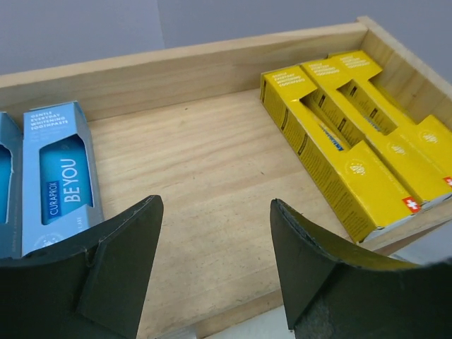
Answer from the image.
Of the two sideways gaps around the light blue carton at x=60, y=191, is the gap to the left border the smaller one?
yes
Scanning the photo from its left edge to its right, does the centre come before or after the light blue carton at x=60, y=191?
after
